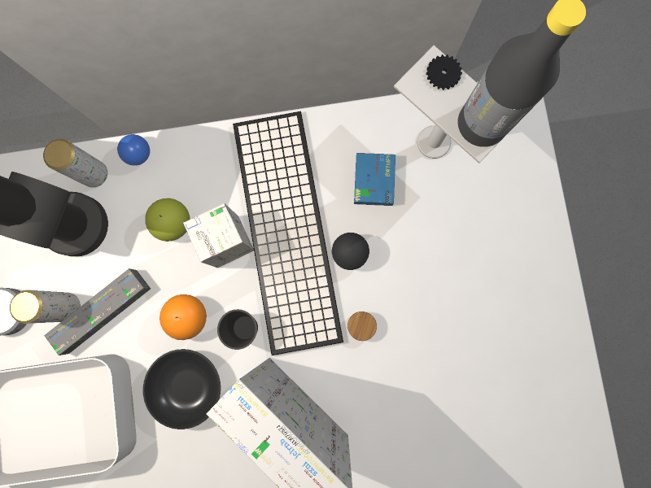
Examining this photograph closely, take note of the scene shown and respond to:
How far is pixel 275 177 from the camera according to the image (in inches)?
38.59

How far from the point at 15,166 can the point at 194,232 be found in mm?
423

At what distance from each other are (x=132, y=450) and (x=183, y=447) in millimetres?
89

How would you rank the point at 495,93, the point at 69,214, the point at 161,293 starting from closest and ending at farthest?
the point at 495,93, the point at 69,214, the point at 161,293

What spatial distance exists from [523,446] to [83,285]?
83.8 cm

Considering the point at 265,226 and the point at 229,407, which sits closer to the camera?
the point at 229,407

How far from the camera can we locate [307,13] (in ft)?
4.033

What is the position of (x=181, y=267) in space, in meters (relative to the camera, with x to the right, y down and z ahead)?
(-0.265, 0.043, 0.981)

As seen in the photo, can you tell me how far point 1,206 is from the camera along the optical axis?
746mm

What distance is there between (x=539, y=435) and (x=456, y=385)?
16.4 centimetres

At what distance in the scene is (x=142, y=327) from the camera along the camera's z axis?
97.0cm

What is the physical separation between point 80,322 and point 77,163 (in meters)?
0.276

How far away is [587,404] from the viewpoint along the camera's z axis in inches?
36.84

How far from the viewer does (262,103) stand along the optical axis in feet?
5.589

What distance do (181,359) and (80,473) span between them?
235 millimetres

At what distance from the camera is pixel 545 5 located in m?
1.798

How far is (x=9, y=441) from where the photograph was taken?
94.7cm

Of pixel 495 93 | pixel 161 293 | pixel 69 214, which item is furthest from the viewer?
pixel 161 293

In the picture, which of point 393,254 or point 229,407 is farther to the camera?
point 393,254

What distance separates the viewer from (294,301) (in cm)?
95.2

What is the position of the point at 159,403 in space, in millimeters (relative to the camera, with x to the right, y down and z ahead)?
(-291, 279, 938)

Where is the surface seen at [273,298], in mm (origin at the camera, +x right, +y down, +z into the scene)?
(-94, 98, 954)
